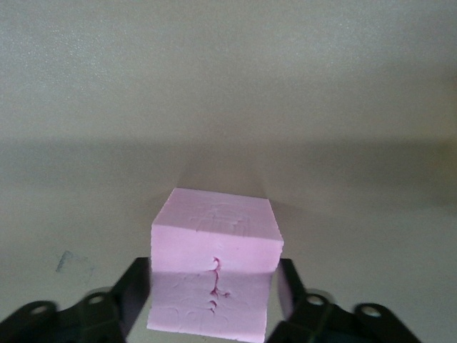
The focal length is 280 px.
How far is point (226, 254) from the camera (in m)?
0.13
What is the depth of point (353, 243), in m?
0.19
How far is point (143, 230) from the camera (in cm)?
18.9
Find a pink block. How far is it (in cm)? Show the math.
Location: (216, 242)
Edge pixels: (151, 256), (272, 272)
Apparent size = √((272 - 151)² + (272 - 256)²) = 122 px
Actual size ≈ 5.7 cm
Distance = focal length × actual size / apparent size = 280 × 5.7 / 122 = 13.1 cm
